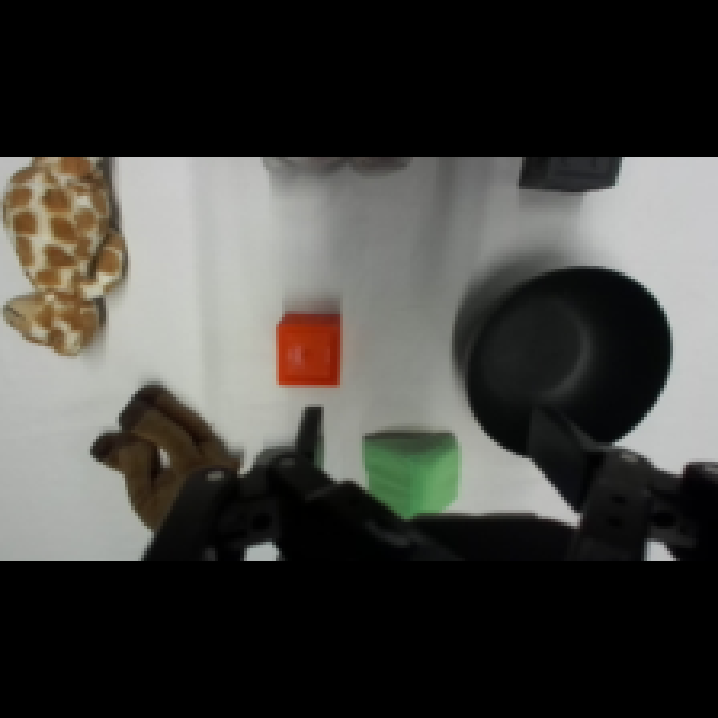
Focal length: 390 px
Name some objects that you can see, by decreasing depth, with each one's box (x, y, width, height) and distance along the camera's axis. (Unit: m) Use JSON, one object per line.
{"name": "green block", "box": [365, 436, 97, 83], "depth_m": 0.387}
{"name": "black bowl", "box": [465, 269, 208, 186], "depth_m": 0.378}
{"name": "brown plush toy", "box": [90, 388, 150, 144], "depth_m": 0.367}
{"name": "red block", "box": [279, 314, 61, 74], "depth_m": 0.337}
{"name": "giraffe plush toy", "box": [3, 157, 122, 199], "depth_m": 0.306}

